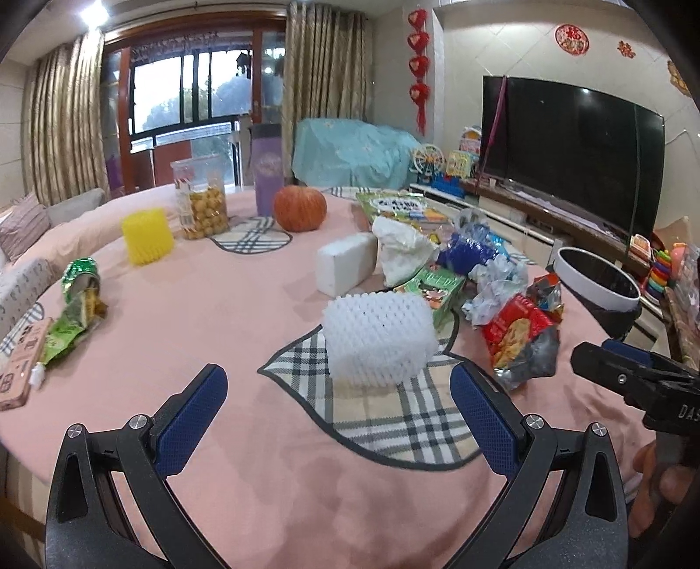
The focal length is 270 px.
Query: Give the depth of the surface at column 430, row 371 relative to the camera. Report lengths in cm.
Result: 19.8 centimetres
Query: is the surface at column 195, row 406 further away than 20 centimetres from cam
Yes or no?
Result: no
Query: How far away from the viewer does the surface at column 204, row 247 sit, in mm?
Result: 384 millimetres
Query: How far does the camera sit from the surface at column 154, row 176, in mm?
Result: 2852 millimetres
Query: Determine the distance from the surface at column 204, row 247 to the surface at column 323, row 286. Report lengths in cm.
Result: 22.7 centimetres
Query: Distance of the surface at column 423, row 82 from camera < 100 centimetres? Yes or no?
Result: no
